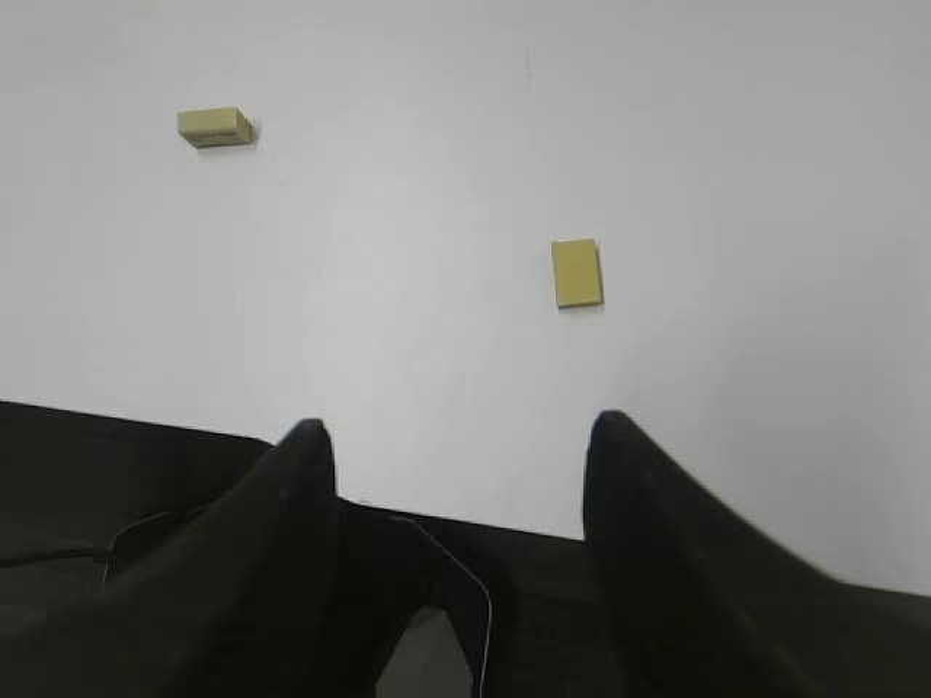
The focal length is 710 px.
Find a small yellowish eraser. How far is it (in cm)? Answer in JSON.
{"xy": [576, 269], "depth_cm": 34.3}
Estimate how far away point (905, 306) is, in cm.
33.6
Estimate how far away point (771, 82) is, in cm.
35.9
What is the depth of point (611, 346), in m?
0.35
